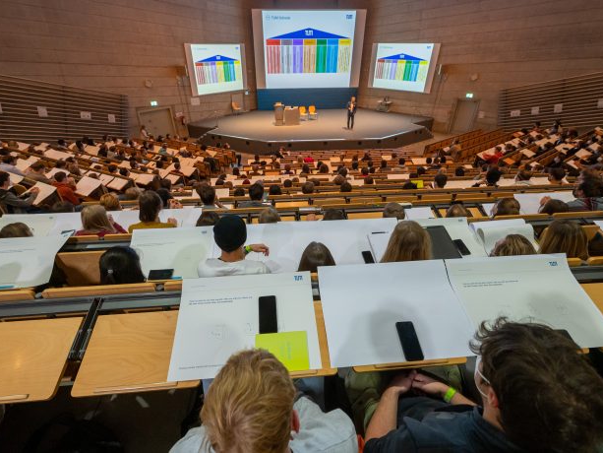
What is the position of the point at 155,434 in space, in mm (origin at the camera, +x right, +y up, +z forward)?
(-997, -1424, 2282)

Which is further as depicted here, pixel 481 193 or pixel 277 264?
pixel 481 193

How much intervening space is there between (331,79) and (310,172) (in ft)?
32.7

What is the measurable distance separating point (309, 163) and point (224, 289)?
876cm

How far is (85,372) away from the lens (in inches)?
56.7

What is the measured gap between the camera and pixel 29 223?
11.4ft

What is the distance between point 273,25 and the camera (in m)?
15.2

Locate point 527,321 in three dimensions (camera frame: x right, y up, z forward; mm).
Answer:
(1086, -456, 1606)

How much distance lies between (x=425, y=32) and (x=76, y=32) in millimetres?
13184

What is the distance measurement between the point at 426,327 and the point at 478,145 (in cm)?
1211

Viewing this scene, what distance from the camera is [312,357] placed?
4.83 feet

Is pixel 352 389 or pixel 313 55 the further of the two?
pixel 313 55

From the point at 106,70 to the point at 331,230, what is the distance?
491 inches

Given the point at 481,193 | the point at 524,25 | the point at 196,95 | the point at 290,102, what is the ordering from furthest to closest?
the point at 290,102
the point at 196,95
the point at 524,25
the point at 481,193

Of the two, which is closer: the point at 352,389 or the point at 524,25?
the point at 352,389

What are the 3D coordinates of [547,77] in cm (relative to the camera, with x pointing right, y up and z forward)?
(861, 522, 1171)

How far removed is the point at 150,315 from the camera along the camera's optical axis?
67.0 inches

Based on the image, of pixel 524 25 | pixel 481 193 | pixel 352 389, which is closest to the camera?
pixel 352 389

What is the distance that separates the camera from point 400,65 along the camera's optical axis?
611 inches

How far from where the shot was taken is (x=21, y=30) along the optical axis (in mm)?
9591

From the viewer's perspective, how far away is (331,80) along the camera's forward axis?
17.0m

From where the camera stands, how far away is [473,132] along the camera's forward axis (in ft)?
42.9

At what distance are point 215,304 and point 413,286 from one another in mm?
1011
